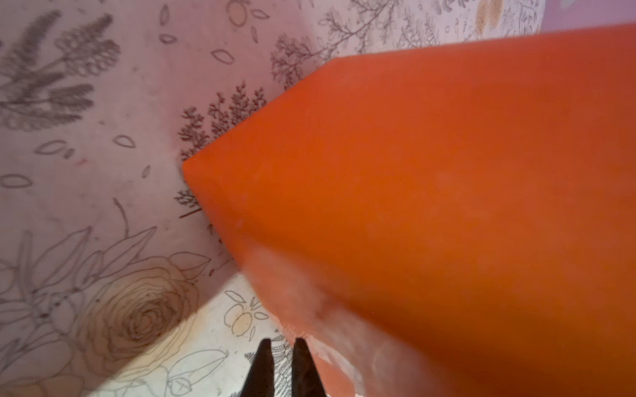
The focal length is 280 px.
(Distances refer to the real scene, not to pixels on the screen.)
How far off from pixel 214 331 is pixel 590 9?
25.69 inches

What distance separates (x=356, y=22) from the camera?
0.135 metres

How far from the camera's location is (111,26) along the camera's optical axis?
0.211ft

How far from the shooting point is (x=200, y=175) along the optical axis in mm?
81

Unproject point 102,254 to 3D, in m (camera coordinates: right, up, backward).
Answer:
(-0.062, -0.015, -0.074)

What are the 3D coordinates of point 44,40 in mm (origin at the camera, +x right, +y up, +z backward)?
(-61, 33, -55)

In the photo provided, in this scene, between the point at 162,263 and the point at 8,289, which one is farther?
the point at 162,263

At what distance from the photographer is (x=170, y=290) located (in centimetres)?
9.3

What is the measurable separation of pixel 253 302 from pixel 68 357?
0.219 feet

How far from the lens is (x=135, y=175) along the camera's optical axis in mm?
76

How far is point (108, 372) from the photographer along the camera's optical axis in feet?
0.271

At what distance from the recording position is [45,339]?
68 millimetres

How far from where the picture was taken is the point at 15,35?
5.2cm

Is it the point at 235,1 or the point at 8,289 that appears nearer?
the point at 8,289

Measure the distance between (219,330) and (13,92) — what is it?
9.8 cm

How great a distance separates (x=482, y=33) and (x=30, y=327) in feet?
1.139

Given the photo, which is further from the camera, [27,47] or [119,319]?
[119,319]

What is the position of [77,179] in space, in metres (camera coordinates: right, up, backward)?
(-0.062, 0.005, -0.066)

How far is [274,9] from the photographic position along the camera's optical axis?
0.099m

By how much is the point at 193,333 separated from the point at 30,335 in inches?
1.95
